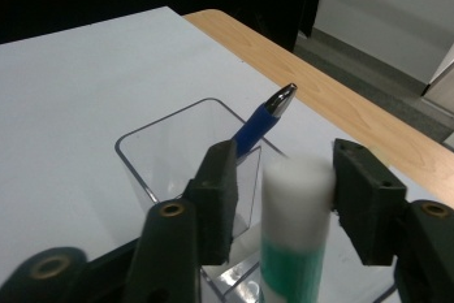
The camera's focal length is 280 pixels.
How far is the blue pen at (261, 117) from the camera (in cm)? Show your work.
True size ≈ 1.1 cm
Edges: (254, 110), (271, 127)
Size in pixels = √((271 − 254)² + (127 − 110)²) = 24 px
Depth = focal length × true size ÷ size in pixels = 280 × 1.1 ÷ 24 = 12.8 cm
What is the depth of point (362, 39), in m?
1.53
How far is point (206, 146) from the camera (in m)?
0.18
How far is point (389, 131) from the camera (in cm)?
33.8
